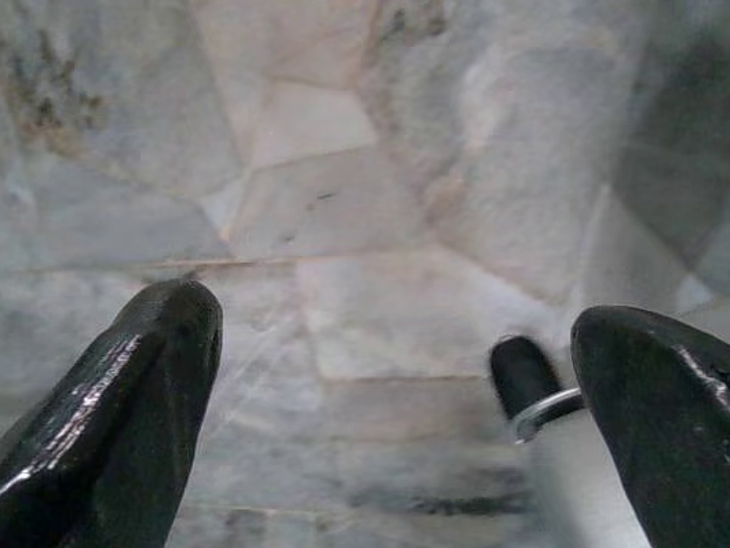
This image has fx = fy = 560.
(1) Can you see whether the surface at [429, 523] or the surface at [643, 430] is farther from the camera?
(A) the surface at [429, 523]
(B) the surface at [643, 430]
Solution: (A) the surface at [429, 523]
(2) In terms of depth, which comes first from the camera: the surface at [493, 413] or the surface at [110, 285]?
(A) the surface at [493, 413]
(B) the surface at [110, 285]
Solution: (A) the surface at [493, 413]
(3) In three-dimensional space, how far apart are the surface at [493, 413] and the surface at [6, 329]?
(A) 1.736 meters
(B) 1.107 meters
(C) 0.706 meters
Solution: (C) 0.706 meters
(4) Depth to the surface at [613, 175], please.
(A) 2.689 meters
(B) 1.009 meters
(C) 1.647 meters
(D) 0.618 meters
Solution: (D) 0.618 meters
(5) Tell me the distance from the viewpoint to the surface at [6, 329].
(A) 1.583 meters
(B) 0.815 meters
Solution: (B) 0.815 meters
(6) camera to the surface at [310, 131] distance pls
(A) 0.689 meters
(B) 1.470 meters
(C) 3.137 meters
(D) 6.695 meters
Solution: (A) 0.689 meters
